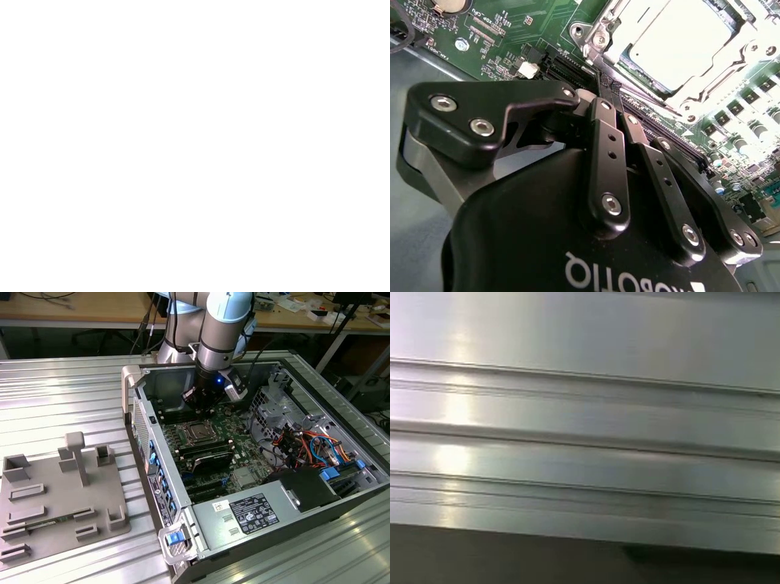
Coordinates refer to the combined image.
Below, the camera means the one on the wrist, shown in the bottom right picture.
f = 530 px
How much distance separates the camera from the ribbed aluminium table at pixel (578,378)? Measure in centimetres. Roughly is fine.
The camera is 20 centimetres from the ribbed aluminium table at pixel (578,378).
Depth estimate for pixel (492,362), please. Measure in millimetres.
About 201 millimetres from the camera.
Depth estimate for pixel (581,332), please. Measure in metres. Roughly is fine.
0.20 metres or so.
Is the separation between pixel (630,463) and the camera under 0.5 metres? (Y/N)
Y
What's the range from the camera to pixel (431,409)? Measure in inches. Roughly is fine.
Somewhere near 8 inches.
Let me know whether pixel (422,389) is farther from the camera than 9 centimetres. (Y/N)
Y
